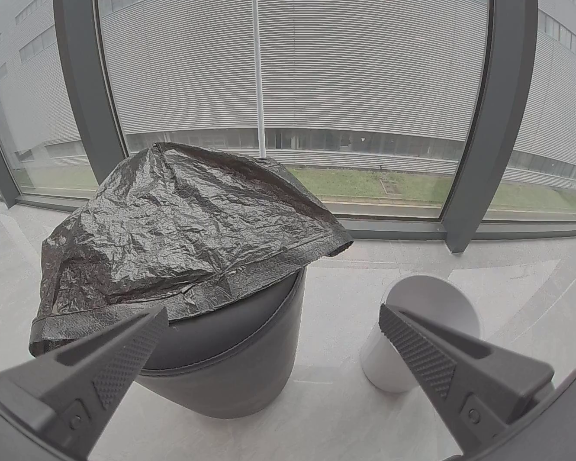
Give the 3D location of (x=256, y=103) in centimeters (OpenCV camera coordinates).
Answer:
(-9.9, -41.2, 65.1)

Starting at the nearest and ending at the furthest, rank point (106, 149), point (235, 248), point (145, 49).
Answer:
point (235, 248) → point (145, 49) → point (106, 149)

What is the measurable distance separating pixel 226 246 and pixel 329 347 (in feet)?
1.67

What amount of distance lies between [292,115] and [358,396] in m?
0.82

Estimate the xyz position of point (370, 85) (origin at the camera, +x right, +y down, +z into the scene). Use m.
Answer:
(0.268, -0.443, 0.589)

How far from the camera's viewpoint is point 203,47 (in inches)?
20.92

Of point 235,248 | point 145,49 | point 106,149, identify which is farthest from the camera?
point 106,149

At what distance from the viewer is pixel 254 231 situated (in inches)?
8.95

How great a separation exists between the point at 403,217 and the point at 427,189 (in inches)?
6.08

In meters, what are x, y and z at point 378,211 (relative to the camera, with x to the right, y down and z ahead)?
(0.378, -0.074, 0.903)

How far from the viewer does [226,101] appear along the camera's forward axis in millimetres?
649

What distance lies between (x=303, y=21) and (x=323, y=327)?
0.89 metres

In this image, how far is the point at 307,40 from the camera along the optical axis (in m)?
0.52

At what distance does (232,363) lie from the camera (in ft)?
0.63

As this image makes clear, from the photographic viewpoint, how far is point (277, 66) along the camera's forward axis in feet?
1.87

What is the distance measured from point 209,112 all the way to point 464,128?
3.036 ft

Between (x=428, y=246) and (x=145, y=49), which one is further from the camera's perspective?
(x=428, y=246)

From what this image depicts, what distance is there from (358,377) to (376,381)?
0.171ft

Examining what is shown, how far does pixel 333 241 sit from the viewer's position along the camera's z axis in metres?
0.24

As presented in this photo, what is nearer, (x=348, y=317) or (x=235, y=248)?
(x=235, y=248)

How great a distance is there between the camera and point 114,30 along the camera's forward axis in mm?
458

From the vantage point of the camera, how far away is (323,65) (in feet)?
1.84

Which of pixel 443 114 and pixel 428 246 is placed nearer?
pixel 443 114
